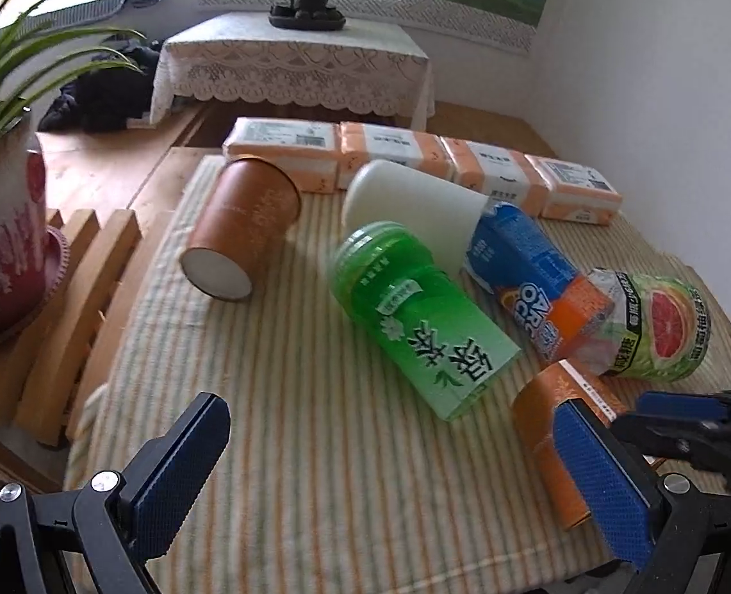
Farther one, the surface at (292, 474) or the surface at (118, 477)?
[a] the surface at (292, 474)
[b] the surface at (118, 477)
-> a
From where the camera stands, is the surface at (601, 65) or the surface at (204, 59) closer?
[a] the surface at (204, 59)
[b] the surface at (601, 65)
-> a
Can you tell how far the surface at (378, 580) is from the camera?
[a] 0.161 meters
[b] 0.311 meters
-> a
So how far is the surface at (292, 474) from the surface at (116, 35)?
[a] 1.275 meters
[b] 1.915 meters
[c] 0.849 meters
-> b
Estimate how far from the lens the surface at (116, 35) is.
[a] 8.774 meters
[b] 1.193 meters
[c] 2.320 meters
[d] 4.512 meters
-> b
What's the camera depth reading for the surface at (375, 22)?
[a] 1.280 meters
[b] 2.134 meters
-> a
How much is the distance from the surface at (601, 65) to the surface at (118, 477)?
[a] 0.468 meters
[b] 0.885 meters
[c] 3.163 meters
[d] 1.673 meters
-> d
